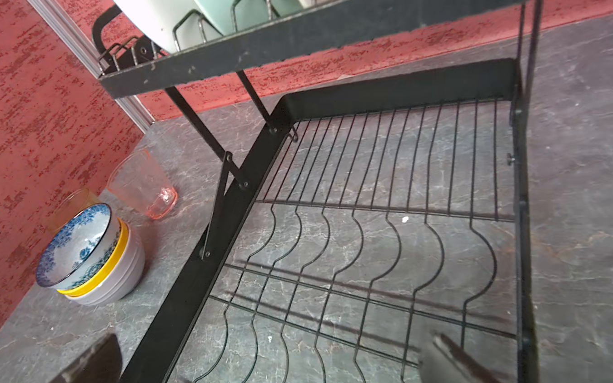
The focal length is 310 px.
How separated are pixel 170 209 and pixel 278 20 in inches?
17.64

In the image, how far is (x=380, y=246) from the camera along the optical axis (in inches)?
12.21

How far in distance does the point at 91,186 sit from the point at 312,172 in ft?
1.958

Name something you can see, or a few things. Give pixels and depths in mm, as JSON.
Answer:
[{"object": "blue-white bowl", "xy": [72, 251], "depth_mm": 405}, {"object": "lavender bowl", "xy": [118, 285], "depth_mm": 380}]

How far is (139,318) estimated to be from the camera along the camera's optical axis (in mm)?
391

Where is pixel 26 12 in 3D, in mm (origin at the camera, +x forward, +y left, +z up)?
(558, 589, 354)

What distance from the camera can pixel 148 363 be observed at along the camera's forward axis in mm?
279

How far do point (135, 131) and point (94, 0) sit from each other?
12.31 inches

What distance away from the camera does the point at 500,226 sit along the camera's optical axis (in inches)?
11.92

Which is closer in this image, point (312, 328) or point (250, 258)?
point (312, 328)

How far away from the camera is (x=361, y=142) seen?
407mm

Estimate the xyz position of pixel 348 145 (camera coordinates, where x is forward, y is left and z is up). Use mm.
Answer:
(412, -53, 58)

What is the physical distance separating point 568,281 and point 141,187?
0.498 m

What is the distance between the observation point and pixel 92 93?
685 mm

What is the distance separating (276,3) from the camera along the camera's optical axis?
0.142 m

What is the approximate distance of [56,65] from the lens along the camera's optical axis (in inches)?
24.10

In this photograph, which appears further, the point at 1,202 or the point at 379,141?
the point at 1,202

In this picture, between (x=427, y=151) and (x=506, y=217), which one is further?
(x=427, y=151)
